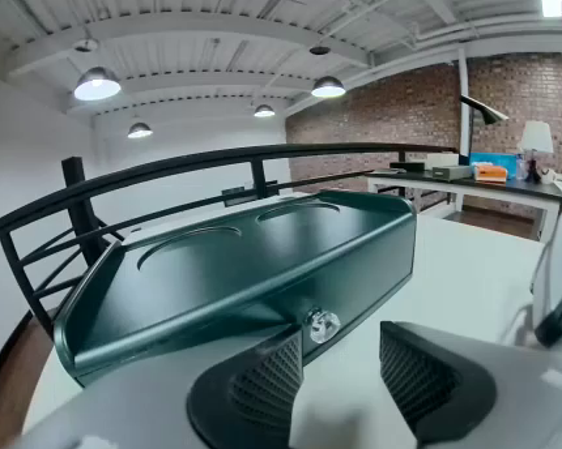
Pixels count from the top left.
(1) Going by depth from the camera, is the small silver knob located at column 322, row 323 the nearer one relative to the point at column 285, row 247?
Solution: Yes
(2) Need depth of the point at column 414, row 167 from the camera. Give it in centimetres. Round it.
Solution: About 124 centimetres.
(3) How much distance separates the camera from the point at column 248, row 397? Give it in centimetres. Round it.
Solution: It's 7 centimetres away.
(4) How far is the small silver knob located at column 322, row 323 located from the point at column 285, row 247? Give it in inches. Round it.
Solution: ~2 inches
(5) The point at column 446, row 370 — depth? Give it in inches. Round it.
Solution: Roughly 2 inches.
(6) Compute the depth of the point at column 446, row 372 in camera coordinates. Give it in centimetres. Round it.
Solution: Looks like 4 centimetres.
